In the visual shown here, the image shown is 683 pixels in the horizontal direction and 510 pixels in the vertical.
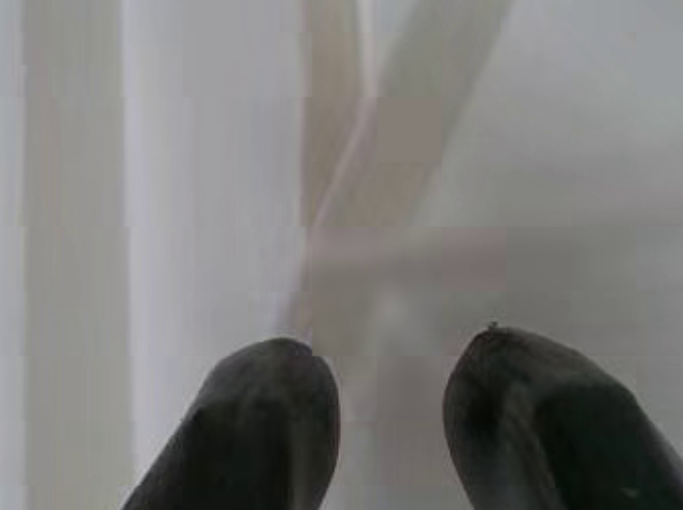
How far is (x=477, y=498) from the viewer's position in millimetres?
91

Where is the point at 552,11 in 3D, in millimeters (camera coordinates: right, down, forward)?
(36, -41, 143)

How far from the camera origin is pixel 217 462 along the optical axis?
68 mm

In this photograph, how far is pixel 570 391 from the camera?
0.245 feet

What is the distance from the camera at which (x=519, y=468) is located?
7.5 cm

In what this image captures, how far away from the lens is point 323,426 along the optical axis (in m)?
0.087

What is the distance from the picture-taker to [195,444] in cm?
7.1

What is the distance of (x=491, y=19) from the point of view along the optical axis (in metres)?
0.145

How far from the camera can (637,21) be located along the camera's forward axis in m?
0.138

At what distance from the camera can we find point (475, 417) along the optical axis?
0.287 feet
